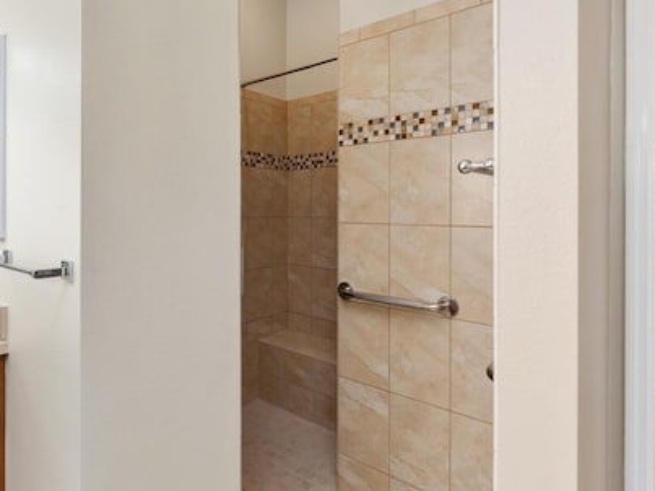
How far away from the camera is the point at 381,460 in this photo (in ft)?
6.27

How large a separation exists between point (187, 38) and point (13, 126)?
0.65 metres

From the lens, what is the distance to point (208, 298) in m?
1.21

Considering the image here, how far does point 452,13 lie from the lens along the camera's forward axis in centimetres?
157

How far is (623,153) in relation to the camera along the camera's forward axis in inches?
49.2

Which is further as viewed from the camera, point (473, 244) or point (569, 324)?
point (473, 244)

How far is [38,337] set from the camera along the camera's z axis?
3.82 feet

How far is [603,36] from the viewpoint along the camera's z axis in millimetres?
1087

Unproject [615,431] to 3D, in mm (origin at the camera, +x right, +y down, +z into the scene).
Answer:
(766, 495, 1309)

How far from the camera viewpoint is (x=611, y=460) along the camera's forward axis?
4.28 ft

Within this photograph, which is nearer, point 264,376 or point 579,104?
point 579,104

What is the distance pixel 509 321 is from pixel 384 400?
3.84ft

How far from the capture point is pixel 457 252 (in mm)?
1641

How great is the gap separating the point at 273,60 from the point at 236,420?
8.53 feet

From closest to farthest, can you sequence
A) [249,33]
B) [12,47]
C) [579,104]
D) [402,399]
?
[579,104]
[12,47]
[402,399]
[249,33]

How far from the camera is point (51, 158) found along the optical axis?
1050 millimetres

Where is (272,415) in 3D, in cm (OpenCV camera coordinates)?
(-37, 107, 283)

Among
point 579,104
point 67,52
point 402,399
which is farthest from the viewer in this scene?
point 402,399

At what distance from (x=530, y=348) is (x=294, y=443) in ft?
6.58

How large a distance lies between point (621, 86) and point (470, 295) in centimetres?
77

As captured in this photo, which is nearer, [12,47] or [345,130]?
[12,47]

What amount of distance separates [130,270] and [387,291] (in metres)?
1.07

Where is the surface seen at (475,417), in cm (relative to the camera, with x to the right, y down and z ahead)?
(51, 59, 164)
